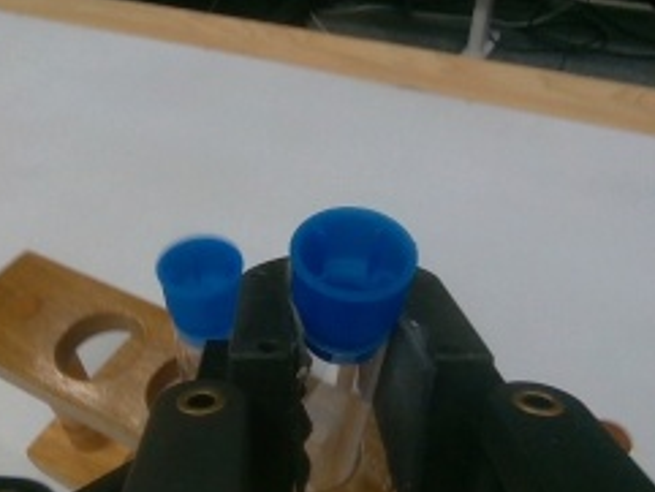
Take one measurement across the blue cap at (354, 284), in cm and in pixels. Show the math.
Actual size: about 1.8 cm
Opposite edges: (354, 207), (354, 360)
Size in the image = 360 - 207 = 153 px
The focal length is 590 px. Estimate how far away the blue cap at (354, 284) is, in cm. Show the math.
Distance = focal length * actual size / size in the image = 590 * 1.8 / 153 = 6.9 cm
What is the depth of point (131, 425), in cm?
13.2
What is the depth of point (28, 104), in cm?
40.9
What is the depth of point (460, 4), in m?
1.951
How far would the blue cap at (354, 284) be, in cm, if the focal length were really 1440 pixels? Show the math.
Distance = focal length * actual size / size in the image = 1440 * 1.8 / 153 = 16.9 cm
